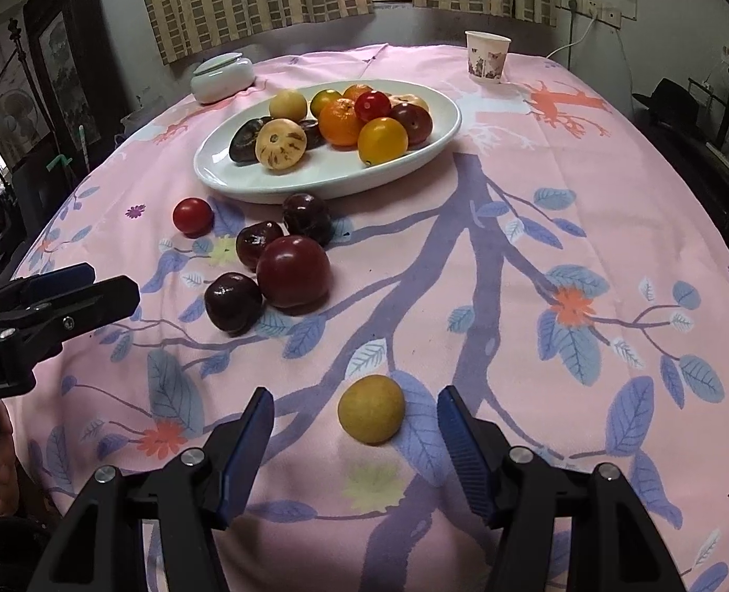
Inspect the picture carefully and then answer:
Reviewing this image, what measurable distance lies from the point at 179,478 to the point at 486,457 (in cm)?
8.1

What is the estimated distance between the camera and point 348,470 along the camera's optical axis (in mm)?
119

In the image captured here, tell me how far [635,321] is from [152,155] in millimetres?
593

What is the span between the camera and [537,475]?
0.063 meters

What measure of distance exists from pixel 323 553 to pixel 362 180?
20.1 cm

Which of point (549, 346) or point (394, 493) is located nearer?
point (394, 493)

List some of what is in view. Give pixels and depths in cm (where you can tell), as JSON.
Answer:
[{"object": "pale green lidded jar", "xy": [222, 78], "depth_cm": 48.1}, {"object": "white oval plate", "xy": [310, 179]}, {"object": "red tomato", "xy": [193, 216], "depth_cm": 22.1}, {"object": "large red plum", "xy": [294, 271], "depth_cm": 15.8}, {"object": "paper cup", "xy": [486, 56], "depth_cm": 36.3}, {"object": "small yellow fruit", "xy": [371, 409], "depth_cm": 11.8}]

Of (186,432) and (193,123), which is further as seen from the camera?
(193,123)

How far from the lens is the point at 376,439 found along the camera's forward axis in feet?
0.394

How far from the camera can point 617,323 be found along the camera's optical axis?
0.459ft

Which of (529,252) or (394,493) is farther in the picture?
(529,252)

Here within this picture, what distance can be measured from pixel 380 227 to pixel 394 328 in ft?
0.260

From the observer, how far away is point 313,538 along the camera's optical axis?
0.087 metres

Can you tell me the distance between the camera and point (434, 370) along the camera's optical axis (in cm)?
14.7

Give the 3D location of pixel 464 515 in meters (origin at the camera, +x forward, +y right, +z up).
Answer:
(0.098, 0.039, -0.083)

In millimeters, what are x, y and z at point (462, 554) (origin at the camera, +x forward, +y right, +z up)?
(79, 34, -87)

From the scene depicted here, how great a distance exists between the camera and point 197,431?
13.5cm

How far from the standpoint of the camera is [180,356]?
0.163m
